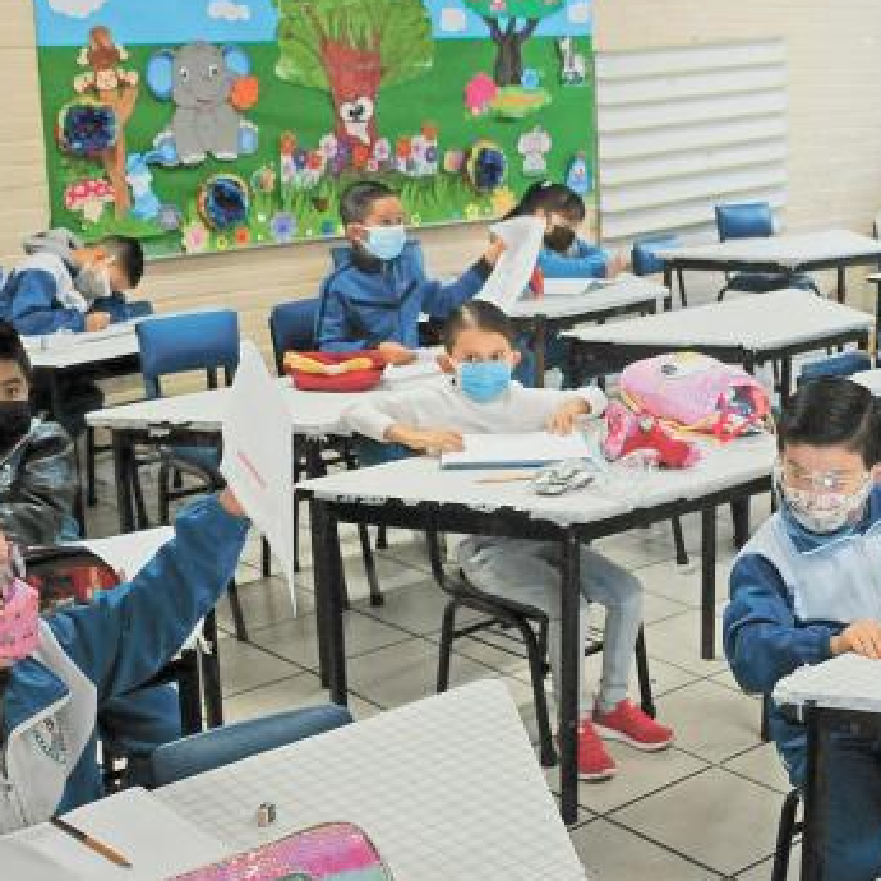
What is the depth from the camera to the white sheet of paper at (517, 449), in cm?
390.6
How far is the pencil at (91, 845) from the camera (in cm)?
200.8
